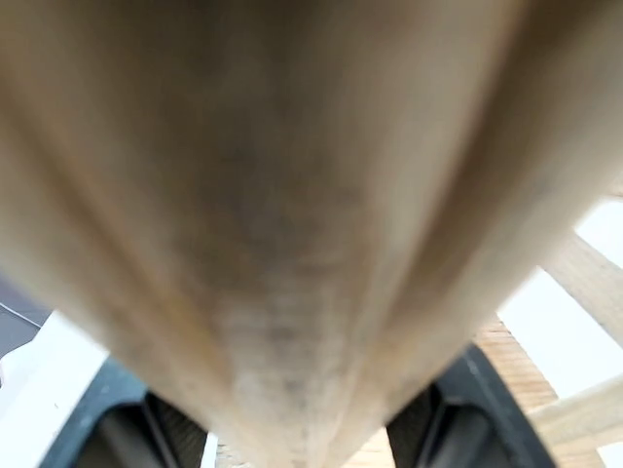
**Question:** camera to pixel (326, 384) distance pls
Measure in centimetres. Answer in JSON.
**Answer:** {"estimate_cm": 6.3}

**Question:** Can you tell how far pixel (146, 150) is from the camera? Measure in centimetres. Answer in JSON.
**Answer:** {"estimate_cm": 4.5}

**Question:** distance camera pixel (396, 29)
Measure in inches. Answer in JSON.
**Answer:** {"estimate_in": 1.6}

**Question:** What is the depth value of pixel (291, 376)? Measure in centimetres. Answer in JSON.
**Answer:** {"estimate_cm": 6.2}

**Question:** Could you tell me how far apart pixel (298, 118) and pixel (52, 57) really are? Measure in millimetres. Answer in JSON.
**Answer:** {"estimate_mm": 36}

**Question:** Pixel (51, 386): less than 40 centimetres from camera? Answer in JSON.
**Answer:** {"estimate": true}

